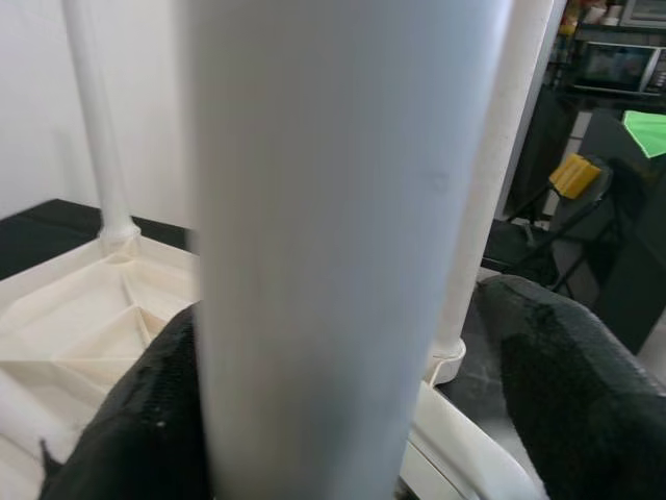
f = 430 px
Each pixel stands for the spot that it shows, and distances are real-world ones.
[INFO] d(the spot at pixel (x=516, y=284), the spot at pixel (x=527, y=397)): 2.3 centimeters
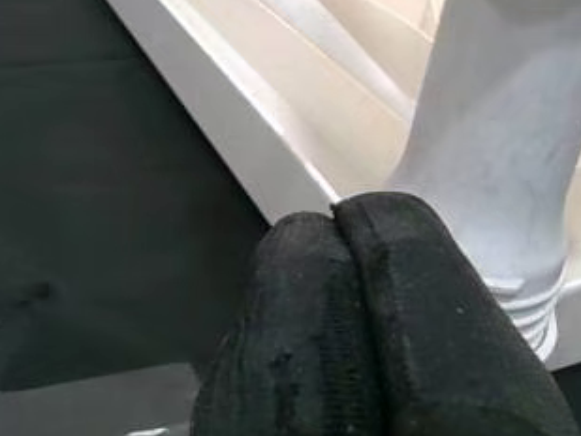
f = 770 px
[INFO] d(the spot at pixel (x=78, y=115), the spot at pixel (x=181, y=232)): 9.5 centimeters
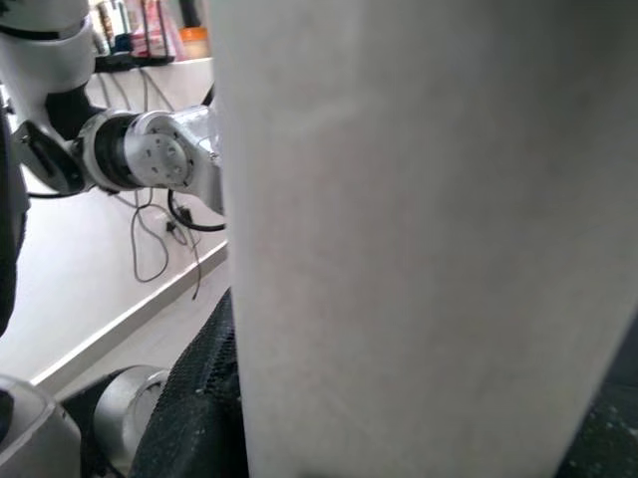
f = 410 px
[INFO] d(the spot at pixel (x=522, y=27), the spot at pixel (x=117, y=394)): 39.3 centimeters
